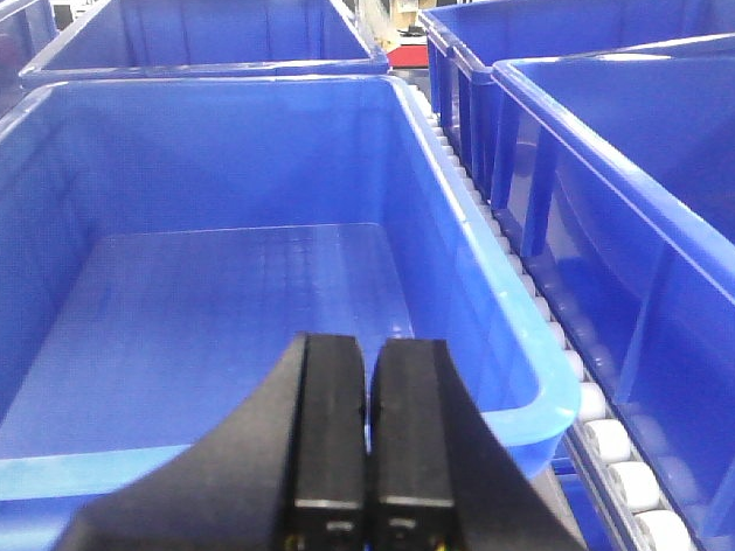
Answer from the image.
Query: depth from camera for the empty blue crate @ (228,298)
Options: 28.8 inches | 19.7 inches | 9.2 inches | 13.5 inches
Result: 19.7 inches
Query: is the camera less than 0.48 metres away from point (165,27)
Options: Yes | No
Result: No
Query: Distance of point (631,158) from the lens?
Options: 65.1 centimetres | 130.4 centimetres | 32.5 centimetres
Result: 65.1 centimetres
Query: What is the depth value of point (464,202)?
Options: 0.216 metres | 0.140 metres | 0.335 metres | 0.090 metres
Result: 0.335 metres
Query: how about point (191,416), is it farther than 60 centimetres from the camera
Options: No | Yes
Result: No
